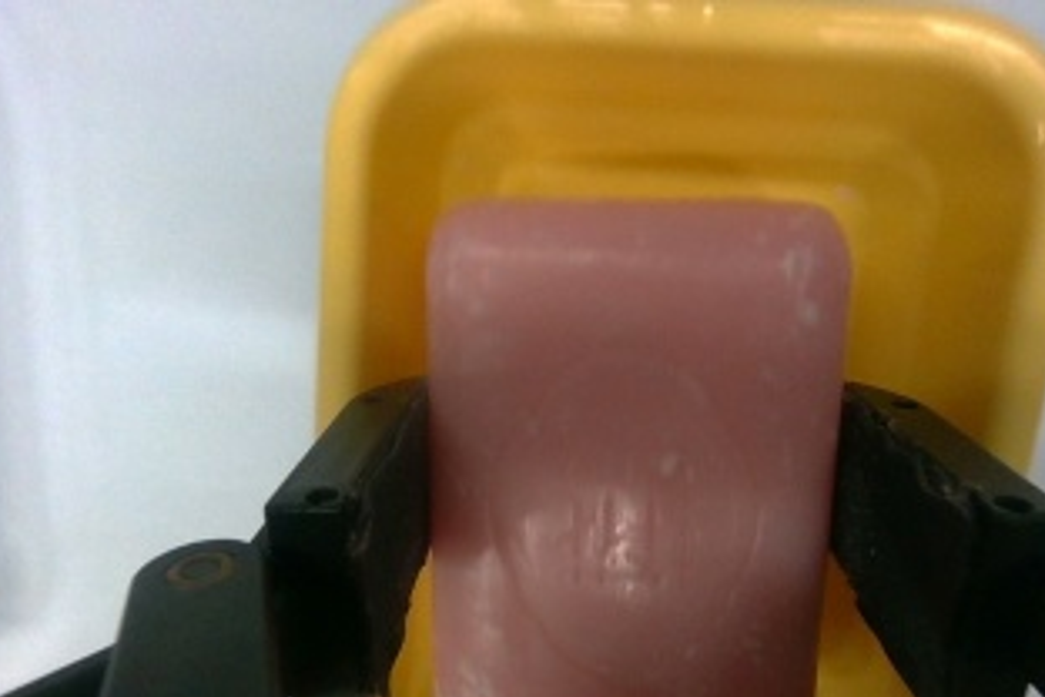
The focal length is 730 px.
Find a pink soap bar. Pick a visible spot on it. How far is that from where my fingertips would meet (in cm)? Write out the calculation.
Where the fingertips would meet: pixel (612, 444), depth ≈ 11.2 cm
Pink soap bar: pixel (638, 323), depth ≈ 7.3 cm
Forward = object depth - fingertip depth = 7.3 - 11.2 = -3.9 cm
Right of the fingertips ≈ -0.1 cm
Down from the fingertips ≈ -1.4 cm
Straight-line distance = sqrt(forward^2 + right^2 + down^2) = sqrt((-3.9)^2 + (-0.1)^2 + (-1.4)^2) = 4.1 cm
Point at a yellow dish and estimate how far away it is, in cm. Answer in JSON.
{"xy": [892, 115], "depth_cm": 9.4}
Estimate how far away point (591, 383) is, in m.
0.07
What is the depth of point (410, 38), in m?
0.09
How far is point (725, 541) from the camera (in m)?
0.08
